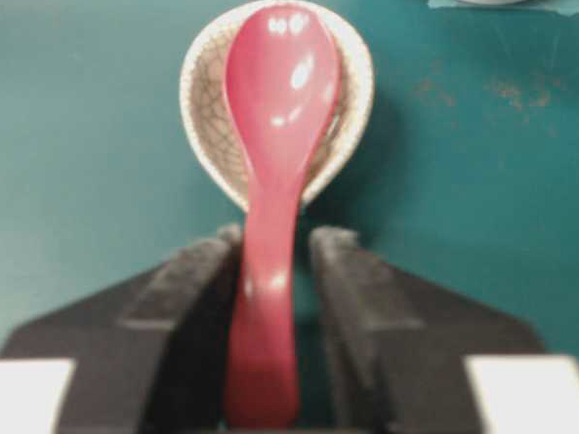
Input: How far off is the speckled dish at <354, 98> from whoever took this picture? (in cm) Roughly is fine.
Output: 21 centimeters
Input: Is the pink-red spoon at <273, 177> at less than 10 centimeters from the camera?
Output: no
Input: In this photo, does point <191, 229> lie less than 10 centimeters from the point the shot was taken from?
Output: no
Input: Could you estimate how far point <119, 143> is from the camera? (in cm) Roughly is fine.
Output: 23 centimeters
